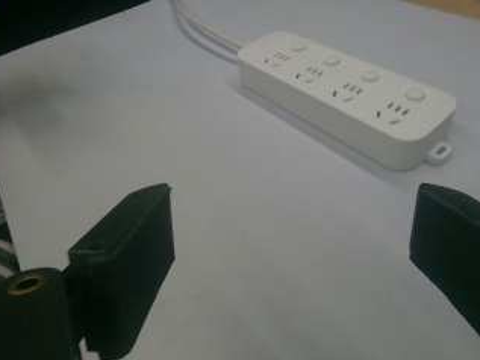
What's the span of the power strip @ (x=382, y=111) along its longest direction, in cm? 19.4
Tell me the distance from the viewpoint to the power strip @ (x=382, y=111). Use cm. 24.1
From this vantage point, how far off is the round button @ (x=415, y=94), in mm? 244
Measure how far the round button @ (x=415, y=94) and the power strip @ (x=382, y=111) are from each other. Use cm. 3.0
